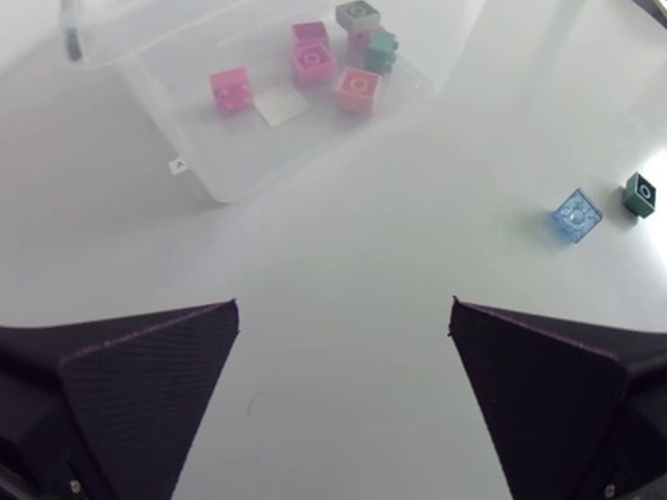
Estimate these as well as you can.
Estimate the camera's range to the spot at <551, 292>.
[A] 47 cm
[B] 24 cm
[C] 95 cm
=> [B]
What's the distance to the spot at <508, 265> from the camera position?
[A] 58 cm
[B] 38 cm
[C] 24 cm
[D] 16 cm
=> [C]
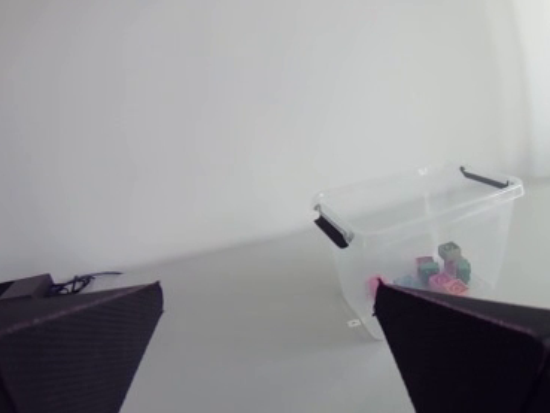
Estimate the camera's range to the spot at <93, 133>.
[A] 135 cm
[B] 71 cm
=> [B]
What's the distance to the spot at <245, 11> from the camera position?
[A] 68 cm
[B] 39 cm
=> [A]
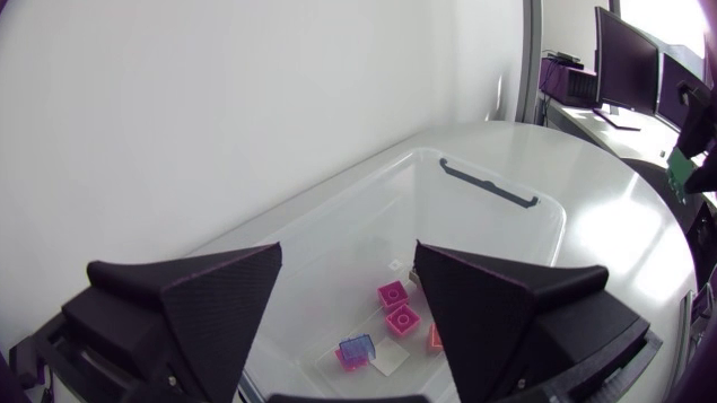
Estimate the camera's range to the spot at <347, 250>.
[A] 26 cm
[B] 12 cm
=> [A]
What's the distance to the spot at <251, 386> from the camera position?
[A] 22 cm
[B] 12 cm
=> [B]
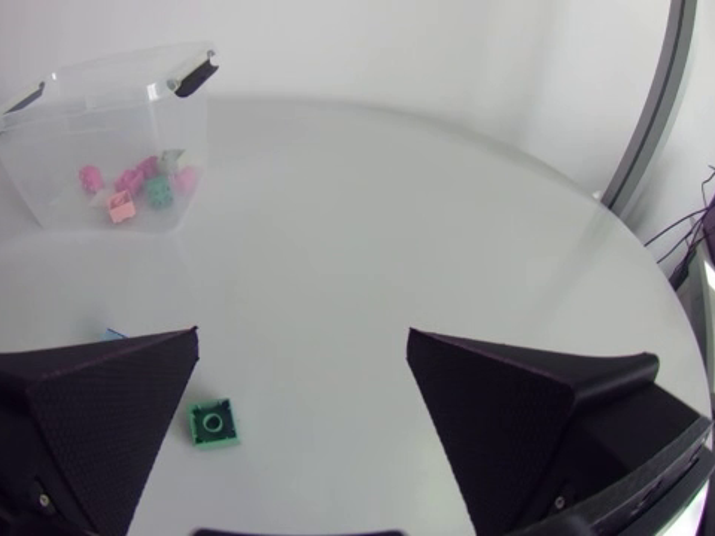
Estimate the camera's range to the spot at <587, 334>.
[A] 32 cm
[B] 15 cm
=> [A]
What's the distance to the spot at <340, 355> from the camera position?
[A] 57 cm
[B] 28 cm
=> [B]
